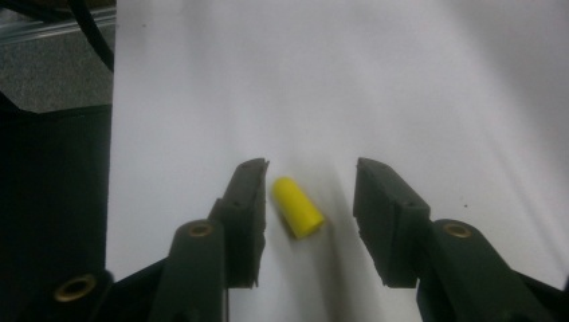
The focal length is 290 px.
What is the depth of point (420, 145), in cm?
12.9
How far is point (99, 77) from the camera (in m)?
0.959
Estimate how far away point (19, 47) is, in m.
1.019
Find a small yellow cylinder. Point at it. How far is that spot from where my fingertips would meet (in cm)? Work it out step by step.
Where the fingertips would meet: pixel (306, 183), depth: about 11.2 cm
Small yellow cylinder: pixel (298, 205), depth: about 11.4 cm
Forward = object depth - fingertip depth = 11.4 - 11.2 = 0.2 cm
Right of the fingertips: about -0.3 cm
Down from the fingertips: about 0.9 cm
Total distance = sqrt(forward^2 + right^2 + down^2) = sqrt(0.2^2 + (-0.3)^2 + 0.9^2) = 1.0 cm
